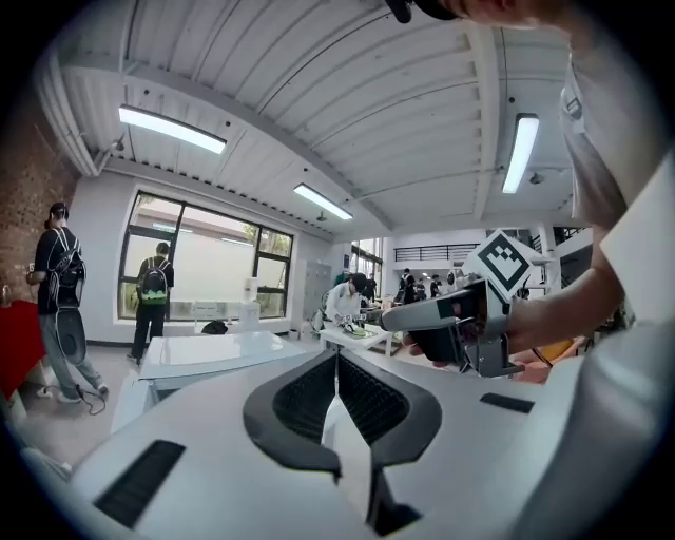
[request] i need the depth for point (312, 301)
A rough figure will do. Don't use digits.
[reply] Three hundred seventy-eight centimetres
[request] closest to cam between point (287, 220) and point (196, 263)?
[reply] Point (196, 263)
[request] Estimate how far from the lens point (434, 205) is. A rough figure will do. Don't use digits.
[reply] Two hundred sixty-six centimetres
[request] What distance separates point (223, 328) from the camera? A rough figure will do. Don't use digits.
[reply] Two hundred fourteen centimetres
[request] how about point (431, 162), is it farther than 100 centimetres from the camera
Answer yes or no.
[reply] Yes
